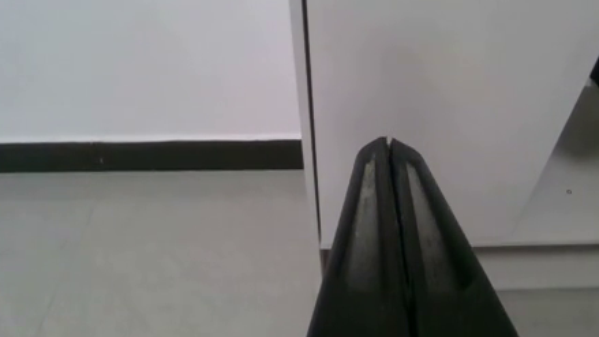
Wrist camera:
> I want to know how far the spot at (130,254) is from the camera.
Somewhere near 66.0 centimetres.
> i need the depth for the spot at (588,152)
The camera is 55.9 centimetres from the spot at (588,152).
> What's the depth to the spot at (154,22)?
The spot at (154,22) sits about 57.5 centimetres away.
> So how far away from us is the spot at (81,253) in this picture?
Roughly 66.7 centimetres.
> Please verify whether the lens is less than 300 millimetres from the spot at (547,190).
Nope.
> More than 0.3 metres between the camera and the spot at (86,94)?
Yep.
